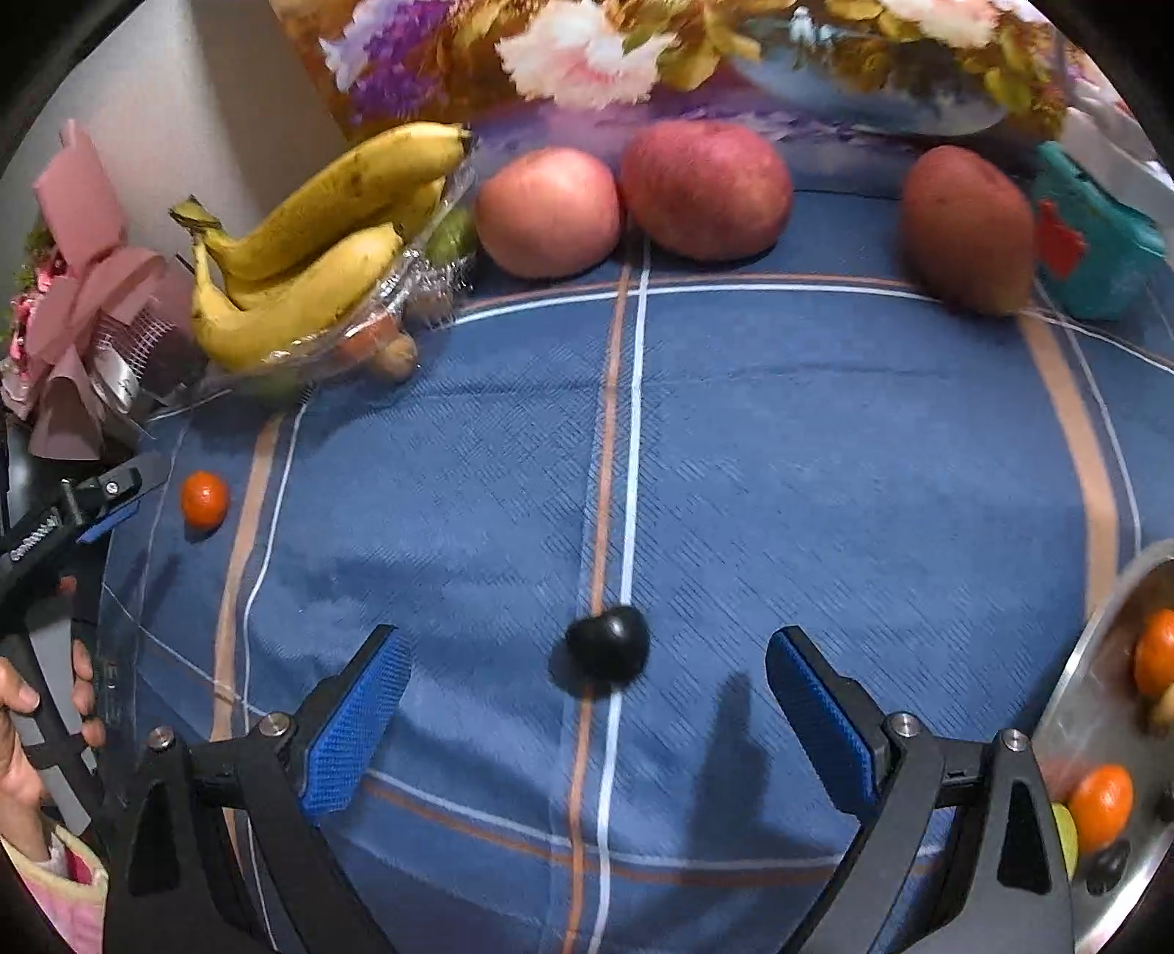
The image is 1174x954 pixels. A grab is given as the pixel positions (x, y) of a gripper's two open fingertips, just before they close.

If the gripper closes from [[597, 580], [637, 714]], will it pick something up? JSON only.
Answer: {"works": true}

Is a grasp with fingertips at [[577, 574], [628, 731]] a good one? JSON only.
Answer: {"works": true}

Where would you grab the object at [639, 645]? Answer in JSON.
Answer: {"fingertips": [[611, 713], [619, 574]]}

